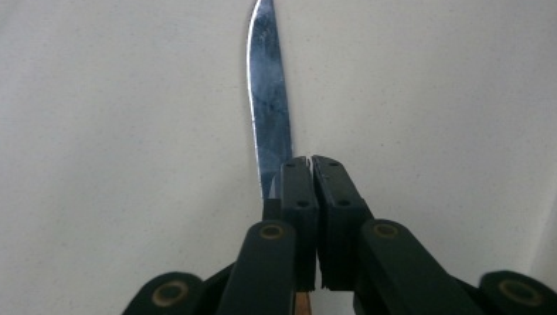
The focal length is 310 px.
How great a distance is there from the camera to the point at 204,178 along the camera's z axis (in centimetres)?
13.6

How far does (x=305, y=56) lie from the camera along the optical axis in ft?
0.466

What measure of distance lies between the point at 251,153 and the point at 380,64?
0.073m

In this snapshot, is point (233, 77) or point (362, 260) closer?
point (362, 260)

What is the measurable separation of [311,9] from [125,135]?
0.102m

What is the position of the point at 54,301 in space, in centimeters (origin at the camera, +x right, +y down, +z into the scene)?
(-9.2, 5.9, 12.7)

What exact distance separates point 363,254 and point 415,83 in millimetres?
107

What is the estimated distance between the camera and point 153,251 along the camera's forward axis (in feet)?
0.426

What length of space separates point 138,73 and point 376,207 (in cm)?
12.2

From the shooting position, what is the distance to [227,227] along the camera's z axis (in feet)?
0.437

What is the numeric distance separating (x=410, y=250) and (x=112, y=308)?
0.123m

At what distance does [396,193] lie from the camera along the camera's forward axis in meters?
0.137

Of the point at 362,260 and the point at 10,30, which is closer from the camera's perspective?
the point at 362,260

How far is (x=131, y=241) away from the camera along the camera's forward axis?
0.131 metres

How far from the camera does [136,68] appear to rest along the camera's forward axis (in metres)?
0.139

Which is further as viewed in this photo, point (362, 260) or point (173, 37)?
point (173, 37)

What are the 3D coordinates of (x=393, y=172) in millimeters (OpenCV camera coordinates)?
(52, 7, 138)

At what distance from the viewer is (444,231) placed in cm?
13.6

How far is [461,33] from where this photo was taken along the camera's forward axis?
0.481 feet

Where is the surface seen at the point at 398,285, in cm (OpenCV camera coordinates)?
(2.0, 2.2, 5.1)

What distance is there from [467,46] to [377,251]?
13.3 centimetres
